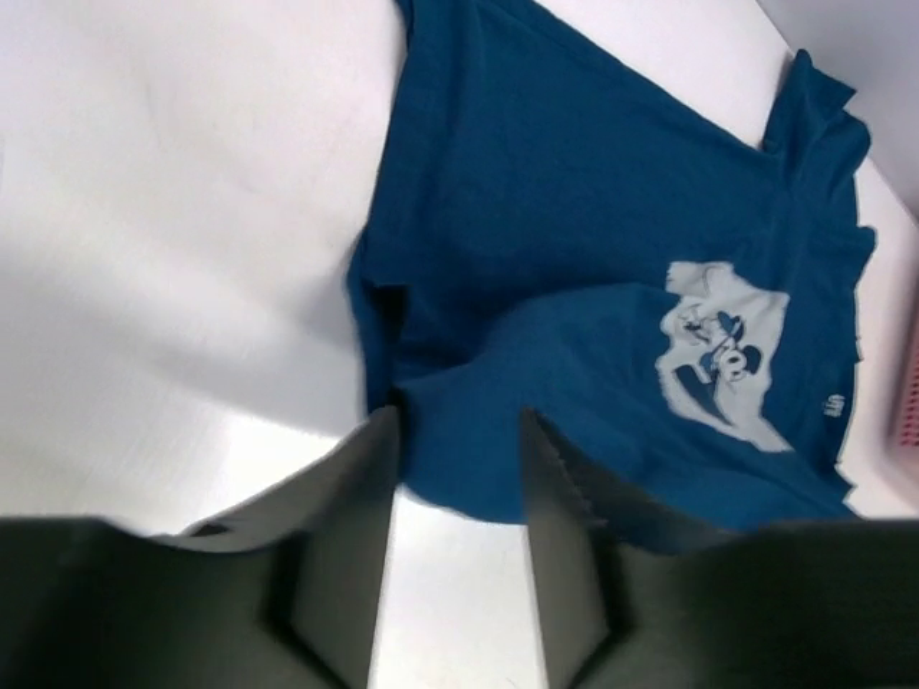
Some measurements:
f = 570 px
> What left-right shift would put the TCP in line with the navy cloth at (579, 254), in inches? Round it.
3 to the right
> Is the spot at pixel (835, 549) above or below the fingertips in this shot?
below
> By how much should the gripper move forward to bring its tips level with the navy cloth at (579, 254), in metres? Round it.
0.24
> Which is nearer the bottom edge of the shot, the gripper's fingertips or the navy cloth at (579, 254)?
the gripper's fingertips
